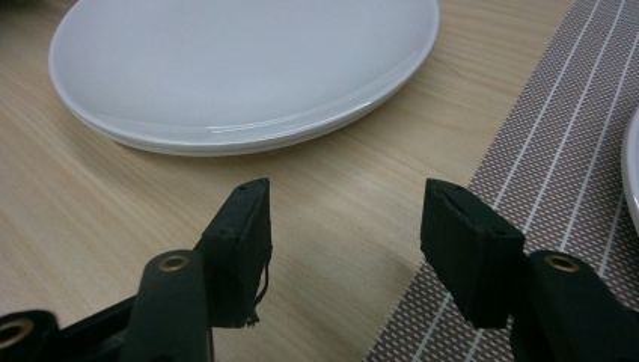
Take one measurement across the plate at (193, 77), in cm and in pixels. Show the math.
True size ≈ 16.0 cm
Opposite edges: (51, 77), (409, 77)
Size in pixels = 409 − 51 = 358 px
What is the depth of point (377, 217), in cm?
12.8
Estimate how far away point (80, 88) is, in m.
0.151
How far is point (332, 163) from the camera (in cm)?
14.3
